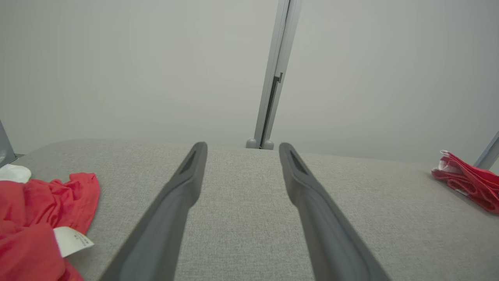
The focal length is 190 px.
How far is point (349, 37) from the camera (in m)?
0.618
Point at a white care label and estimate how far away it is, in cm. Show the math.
Pixel: (73, 241)
Edge pixels: (68, 227), (78, 251)
Apparent size = √((78 − 68)² + (251 − 227)²) = 26 px
Actual size ≈ 2.4 cm
Depth = focal length × actual size / apparent size = 190 × 2.4 / 26 = 17.5 cm
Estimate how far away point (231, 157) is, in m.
0.406
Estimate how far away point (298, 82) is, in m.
0.681
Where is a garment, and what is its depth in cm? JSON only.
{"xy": [42, 206], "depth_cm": 21.2}
